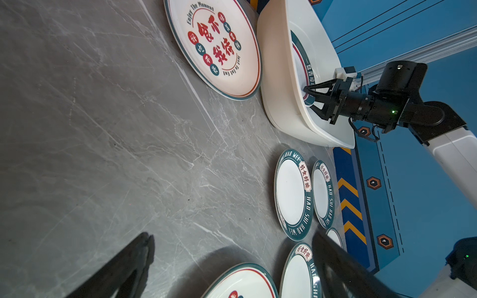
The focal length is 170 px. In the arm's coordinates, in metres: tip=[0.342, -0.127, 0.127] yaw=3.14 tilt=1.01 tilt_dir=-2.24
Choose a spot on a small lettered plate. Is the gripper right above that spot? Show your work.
Small lettered plate: pixel (300, 284)
Going straight down, the gripper lands at: (152, 221)
Offset right in the picture ≈ 0.320 m
Offset up in the picture ≈ -0.148 m
Picture right, in the arm's axes = (cos(yaw), sin(yaw)) = (cos(3.14), sin(3.14)) = (-1.000, 0.002)
Picture up, in the arm's axes = (-sin(yaw), cos(yaw)) = (-0.002, -1.000)
Move = offset right * picture right + offset up * picture up = 0.320 * (-1.000, 0.002) + (-0.148) * (-0.002, -1.000) = (-0.320, 0.149) m
Target = tip + move = (0.342, -0.127) + (-0.320, 0.149) = (0.022, 0.022) m
Distance to move = sqrt((-0.320)^2 + 0.149^2) = 0.353 m
Lined up (within 0.02 m)? 0.353 >= 0.02, so no
